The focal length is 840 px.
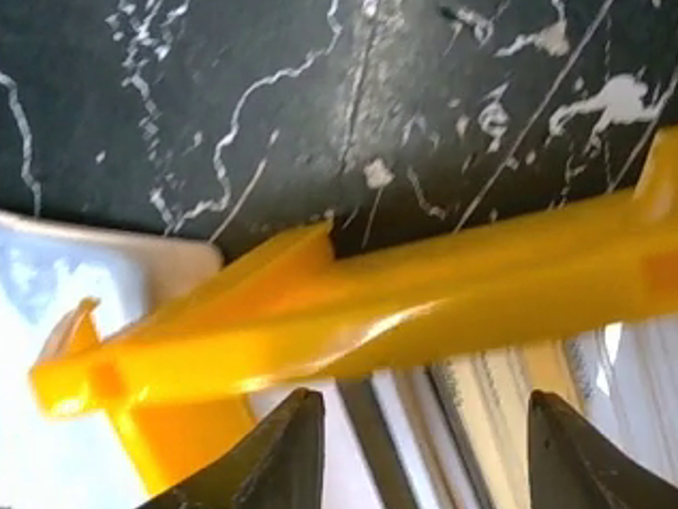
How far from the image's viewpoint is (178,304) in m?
0.160

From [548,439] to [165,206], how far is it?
13.0 cm

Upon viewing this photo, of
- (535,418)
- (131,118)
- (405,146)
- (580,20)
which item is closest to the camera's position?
(535,418)

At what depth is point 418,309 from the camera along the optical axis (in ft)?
0.369

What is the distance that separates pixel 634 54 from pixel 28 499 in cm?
21.9

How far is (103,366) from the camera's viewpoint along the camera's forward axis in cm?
13.5

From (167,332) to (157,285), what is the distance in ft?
0.270

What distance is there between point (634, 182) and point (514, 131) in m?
0.027

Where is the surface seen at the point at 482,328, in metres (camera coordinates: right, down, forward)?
(0.019, 0.010, 0.110)

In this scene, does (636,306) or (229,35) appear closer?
(636,306)

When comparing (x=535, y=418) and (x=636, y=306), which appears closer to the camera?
(x=636, y=306)

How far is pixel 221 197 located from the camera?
21.1 cm

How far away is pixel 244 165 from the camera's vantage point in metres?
0.205

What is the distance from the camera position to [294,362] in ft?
0.394

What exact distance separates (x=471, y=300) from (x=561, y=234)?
0.047 metres

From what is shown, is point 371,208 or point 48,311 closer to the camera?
point 371,208

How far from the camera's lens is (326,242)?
19.8cm

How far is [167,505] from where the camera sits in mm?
95

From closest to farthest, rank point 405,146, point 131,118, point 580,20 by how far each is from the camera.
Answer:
point 580,20 → point 405,146 → point 131,118

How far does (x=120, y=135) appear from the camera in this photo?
217 mm

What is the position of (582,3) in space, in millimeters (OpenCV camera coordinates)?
(48, -49, 162)

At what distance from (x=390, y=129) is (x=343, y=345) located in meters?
0.082

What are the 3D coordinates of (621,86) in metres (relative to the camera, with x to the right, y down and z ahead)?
(0.056, -0.033, 0.164)
